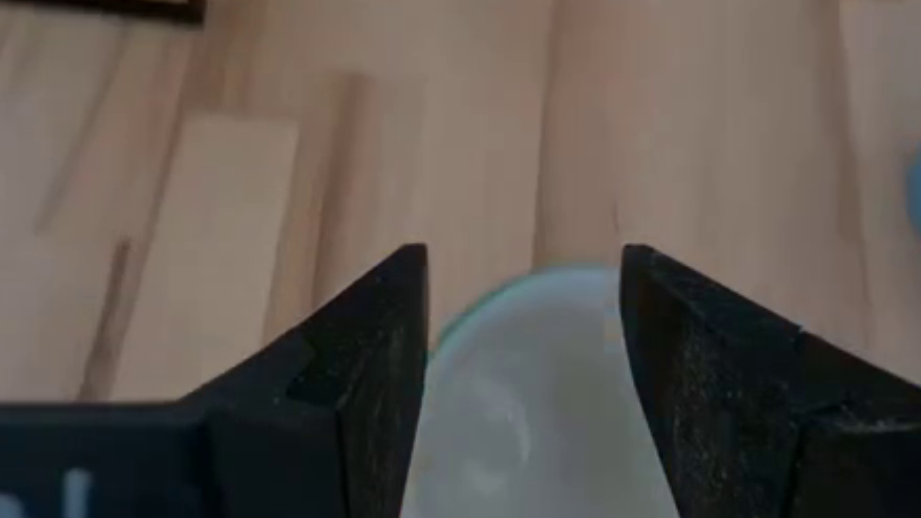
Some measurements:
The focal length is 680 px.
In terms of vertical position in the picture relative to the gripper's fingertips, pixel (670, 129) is further up.
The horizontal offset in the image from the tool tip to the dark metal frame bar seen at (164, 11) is 13 cm to the left.
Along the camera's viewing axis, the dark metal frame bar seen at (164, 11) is 26 cm out.
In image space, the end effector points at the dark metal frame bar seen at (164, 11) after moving up.
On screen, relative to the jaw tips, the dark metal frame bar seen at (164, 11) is higher.
